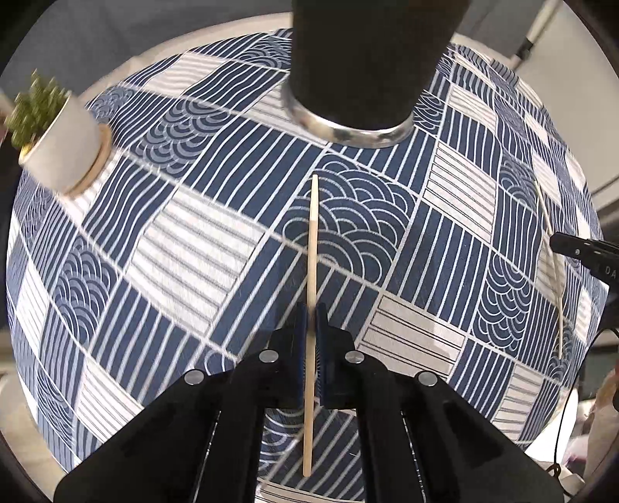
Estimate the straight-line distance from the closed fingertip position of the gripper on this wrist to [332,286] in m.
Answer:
0.021

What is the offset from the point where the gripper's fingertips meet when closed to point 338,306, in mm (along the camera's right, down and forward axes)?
(17, -4, 2)

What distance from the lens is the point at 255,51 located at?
0.622ft

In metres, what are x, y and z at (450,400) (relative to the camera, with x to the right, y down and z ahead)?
(0.043, 0.045, 0.052)

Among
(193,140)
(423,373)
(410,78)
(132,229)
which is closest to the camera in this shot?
(423,373)

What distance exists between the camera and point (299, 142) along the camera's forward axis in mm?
158

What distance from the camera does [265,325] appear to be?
126 mm

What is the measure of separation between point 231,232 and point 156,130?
0.127 m

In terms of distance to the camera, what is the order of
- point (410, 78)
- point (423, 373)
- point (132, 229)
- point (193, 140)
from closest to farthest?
point (423, 373) → point (410, 78) → point (132, 229) → point (193, 140)

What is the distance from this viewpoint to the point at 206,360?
0.118 meters

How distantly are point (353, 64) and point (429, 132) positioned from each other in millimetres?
112

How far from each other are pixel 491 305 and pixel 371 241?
0.112 m

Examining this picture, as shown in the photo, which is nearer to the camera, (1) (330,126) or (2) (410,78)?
(2) (410,78)

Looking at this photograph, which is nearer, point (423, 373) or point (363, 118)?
point (423, 373)

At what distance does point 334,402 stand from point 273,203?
0.380ft

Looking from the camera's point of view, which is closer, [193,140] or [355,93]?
[355,93]

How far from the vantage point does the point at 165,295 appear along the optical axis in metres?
0.125

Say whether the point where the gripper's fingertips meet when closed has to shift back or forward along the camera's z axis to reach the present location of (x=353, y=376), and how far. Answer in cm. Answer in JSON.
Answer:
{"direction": "back", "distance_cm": 6.0}

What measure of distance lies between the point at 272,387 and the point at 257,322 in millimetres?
63

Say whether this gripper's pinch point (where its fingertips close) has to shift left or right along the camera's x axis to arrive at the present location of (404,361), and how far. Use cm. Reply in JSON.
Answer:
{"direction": "right", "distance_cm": 5.9}

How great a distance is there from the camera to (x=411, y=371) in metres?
0.125

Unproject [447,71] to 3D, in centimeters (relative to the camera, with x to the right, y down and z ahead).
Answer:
(19.5, -25.4, 21.7)

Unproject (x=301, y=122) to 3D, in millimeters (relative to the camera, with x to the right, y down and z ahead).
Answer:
(-6, -98, 162)

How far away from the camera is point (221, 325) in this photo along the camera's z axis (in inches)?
4.89

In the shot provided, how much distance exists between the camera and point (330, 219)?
145 millimetres

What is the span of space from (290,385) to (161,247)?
119 mm

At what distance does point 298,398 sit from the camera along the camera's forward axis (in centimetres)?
6.4
